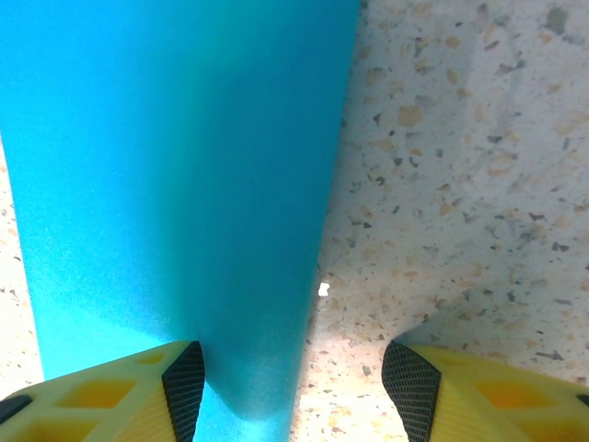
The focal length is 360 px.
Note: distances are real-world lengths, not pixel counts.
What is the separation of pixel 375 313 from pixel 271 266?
28mm

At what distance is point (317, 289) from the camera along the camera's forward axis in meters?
0.089

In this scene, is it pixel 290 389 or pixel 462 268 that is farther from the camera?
pixel 290 389

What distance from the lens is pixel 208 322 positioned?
0.099 metres

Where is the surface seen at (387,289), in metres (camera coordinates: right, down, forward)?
(0.022, 0.015, 0.084)

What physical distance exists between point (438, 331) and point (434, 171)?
38 millimetres

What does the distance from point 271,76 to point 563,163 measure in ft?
0.193

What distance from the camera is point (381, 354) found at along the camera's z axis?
9.1cm

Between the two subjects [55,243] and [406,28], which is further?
[55,243]

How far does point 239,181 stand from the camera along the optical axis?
0.083 meters

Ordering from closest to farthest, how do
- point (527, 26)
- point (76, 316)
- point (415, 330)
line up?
point (527, 26) → point (415, 330) → point (76, 316)

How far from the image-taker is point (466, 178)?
0.236 feet

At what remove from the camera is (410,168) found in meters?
0.074

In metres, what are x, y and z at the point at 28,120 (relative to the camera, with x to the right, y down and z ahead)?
(-0.067, -0.026, 0.090)

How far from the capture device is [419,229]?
0.255 ft

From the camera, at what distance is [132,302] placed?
10.4 cm

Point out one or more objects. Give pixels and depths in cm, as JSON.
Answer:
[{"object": "paper", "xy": [176, 184], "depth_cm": 8.7}]

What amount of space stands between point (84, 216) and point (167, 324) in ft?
0.123
